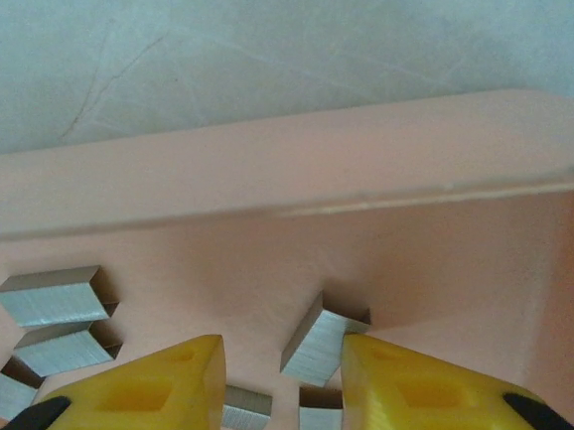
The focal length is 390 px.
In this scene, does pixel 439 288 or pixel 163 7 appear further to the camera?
pixel 439 288

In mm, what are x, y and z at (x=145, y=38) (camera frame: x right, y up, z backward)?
(-25, 31, -67)

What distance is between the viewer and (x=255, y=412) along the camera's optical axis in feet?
0.370

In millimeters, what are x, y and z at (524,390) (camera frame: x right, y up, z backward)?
(39, -29, -65)

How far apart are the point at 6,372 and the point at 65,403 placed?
72mm

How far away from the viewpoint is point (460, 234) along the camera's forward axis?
0.081 meters

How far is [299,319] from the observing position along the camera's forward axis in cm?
9.8

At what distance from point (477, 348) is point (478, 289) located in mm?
20

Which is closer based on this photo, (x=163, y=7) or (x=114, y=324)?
(x=163, y=7)

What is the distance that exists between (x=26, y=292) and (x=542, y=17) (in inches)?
4.60

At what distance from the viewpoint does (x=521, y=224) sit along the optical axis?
7.9cm

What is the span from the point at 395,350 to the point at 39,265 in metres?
0.085

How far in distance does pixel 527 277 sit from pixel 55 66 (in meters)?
0.106

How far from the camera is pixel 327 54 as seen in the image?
0.066 m

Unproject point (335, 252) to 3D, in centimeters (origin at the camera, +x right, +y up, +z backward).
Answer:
(1.0, -0.8, -8.5)

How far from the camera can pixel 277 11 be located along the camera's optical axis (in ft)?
0.207

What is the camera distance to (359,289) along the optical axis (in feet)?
0.298

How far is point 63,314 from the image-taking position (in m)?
0.095

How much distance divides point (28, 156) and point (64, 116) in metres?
0.012

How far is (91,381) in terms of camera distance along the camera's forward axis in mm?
68

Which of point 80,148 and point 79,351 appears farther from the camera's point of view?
point 79,351
